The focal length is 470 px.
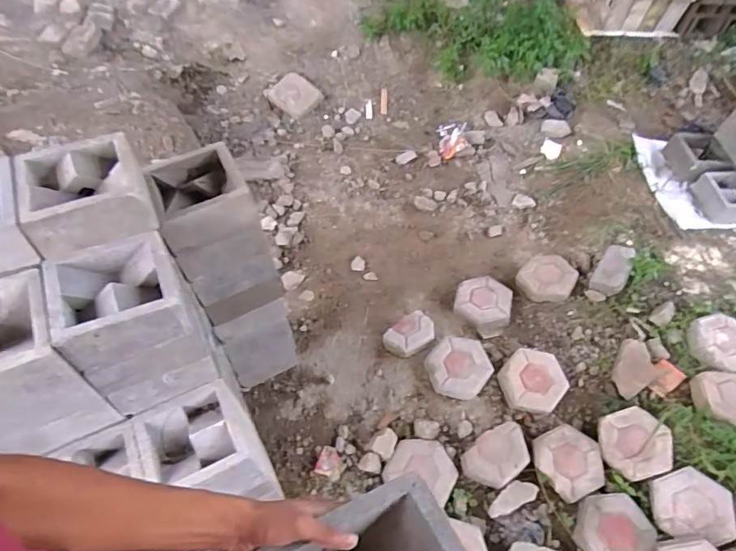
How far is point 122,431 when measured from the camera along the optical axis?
1.002 meters

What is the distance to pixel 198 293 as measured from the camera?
115.3 cm

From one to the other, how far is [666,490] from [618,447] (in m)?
0.160

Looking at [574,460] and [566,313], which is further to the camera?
[566,313]

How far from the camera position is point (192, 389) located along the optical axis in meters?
1.040

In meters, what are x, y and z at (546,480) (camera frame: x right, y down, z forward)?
(0.533, 0.611, 1.354)

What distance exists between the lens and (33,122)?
1715mm

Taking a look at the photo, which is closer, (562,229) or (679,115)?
(562,229)

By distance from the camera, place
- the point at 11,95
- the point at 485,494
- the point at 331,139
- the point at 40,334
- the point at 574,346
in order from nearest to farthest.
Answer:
the point at 40,334, the point at 485,494, the point at 574,346, the point at 11,95, the point at 331,139

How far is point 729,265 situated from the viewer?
1.749 meters

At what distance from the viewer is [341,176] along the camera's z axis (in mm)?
2138

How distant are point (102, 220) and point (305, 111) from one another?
1590 mm

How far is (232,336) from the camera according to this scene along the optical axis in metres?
1.343

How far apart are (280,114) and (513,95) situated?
46.07 inches

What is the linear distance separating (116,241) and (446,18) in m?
2.178

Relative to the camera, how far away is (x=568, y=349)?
1.596 metres

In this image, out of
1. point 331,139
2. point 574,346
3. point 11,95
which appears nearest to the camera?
point 574,346

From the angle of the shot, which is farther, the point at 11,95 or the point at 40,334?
the point at 11,95

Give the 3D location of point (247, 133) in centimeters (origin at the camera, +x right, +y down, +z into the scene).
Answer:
(-53.8, -63.7, 215.7)

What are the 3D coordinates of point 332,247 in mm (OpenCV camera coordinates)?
(-146, -116, 1982)

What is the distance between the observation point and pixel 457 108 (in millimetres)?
2398

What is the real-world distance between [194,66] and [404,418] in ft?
5.951

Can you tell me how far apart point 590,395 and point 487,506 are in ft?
1.654
